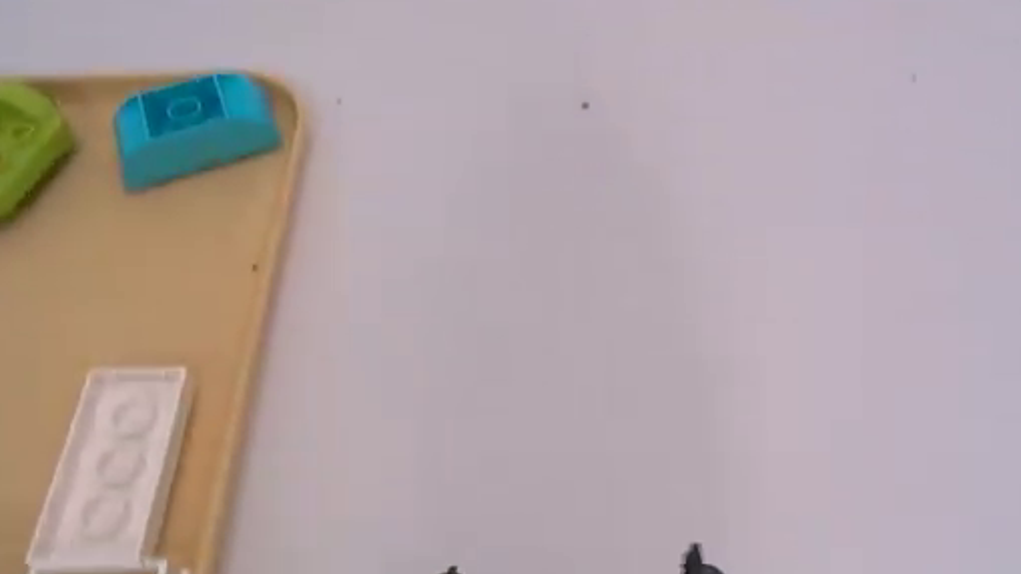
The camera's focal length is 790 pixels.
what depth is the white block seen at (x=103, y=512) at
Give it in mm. Depth: 228 mm.
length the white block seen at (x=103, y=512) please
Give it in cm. About 6.4 cm, I think.
